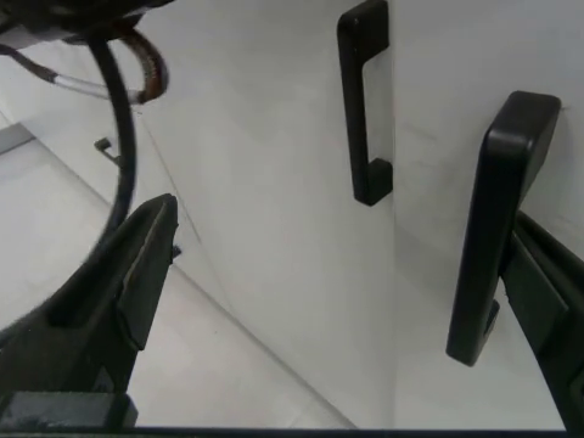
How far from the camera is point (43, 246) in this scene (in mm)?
1229

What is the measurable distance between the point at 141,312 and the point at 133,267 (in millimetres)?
11

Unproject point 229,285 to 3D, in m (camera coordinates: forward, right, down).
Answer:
(0.719, -0.113, 0.118)

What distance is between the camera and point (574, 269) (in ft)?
0.292

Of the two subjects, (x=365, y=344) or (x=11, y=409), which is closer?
(x=11, y=409)

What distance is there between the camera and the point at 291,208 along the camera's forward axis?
37.0 cm

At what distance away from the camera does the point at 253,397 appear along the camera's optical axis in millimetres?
793

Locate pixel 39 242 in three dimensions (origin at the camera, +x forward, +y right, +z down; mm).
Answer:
(1239, -777, 73)

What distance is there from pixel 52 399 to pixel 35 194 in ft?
5.005

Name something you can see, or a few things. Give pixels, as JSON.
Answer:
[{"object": "black door handle", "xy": [498, 219]}]

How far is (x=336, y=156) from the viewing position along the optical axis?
10.75 inches

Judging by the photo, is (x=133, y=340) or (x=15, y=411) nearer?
(x=15, y=411)

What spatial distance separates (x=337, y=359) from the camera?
51.4cm

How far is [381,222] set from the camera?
0.914 ft

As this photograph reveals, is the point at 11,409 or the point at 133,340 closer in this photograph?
the point at 11,409

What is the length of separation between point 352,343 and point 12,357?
0.408 meters

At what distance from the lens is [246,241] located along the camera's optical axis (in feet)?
1.670
